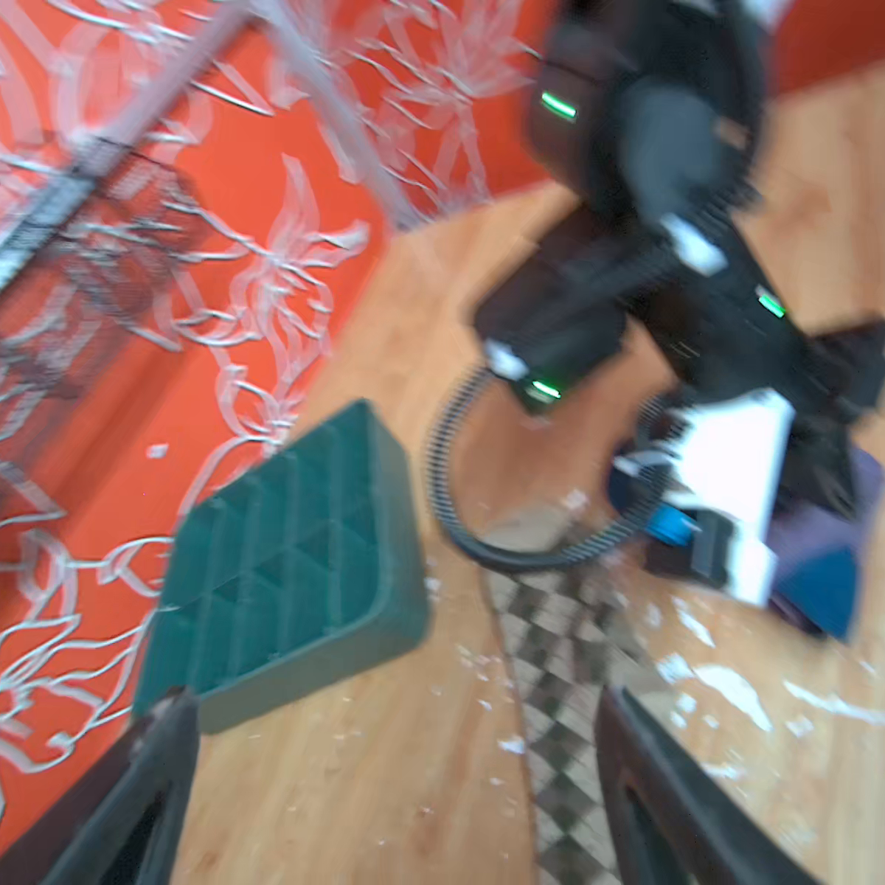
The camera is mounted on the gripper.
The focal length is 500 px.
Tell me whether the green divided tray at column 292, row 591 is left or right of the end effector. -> left
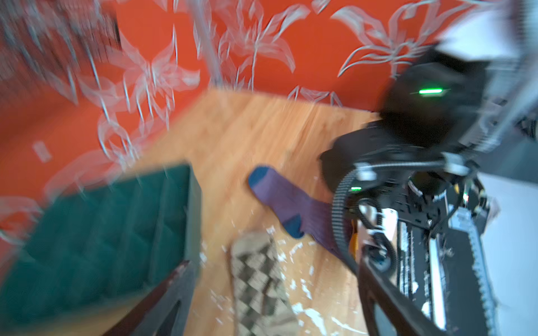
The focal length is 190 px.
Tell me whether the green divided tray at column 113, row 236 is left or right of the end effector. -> left
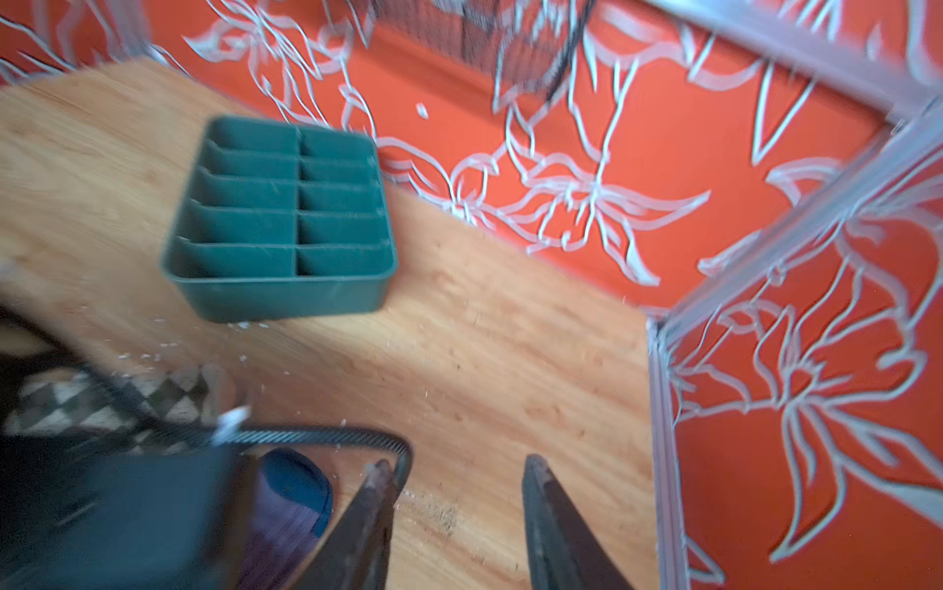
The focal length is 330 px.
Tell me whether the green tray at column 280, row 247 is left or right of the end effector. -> left
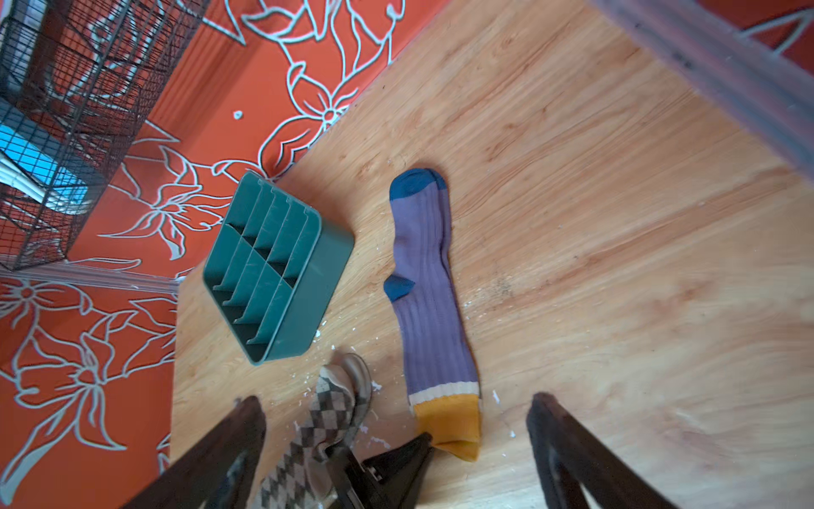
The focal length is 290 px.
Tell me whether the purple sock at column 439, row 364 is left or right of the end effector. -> right
